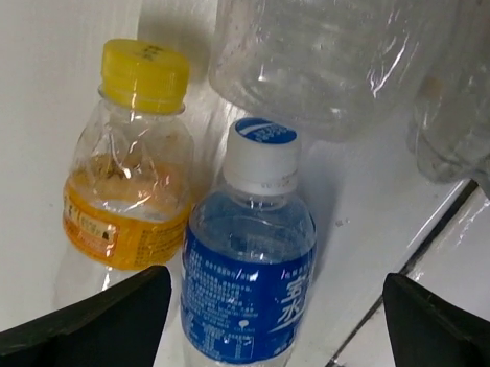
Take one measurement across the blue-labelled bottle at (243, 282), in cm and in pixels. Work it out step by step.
Actual size ≈ 5.7 cm
Opposite edges: (183, 274), (306, 292)
Apparent size = √((306 − 183)² + (292 − 274)²) = 124 px
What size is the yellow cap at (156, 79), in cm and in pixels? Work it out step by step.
Actual size ≈ 3.1 cm
Opposite edges: (102, 66), (186, 87)
Apparent size = √((186 − 102)² + (87 − 66)²) = 87 px
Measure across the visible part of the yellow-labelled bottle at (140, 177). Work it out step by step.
Actual size ≈ 4.9 cm
Opposite edges: (70, 171), (188, 182)
Apparent size = √((188 − 70)² + (182 − 171)²) = 119 px
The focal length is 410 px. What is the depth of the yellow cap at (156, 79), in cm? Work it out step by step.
Distance from the camera = focal length × actual size ÷ apparent size = 410 × 3.1 ÷ 87 = 14.6 cm
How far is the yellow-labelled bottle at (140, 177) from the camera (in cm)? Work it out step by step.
Distance from the camera = focal length × actual size ÷ apparent size = 410 × 4.9 ÷ 119 = 16.9 cm
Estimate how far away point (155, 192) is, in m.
0.17
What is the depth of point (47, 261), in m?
0.27
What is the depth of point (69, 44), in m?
0.18
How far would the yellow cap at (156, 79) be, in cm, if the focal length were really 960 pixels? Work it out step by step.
Distance from the camera = focal length × actual size ÷ apparent size = 960 × 3.1 ÷ 87 = 34.2 cm
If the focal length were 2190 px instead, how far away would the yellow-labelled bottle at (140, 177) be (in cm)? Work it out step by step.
Distance from the camera = focal length × actual size ÷ apparent size = 2190 × 4.9 ÷ 119 = 90.2 cm
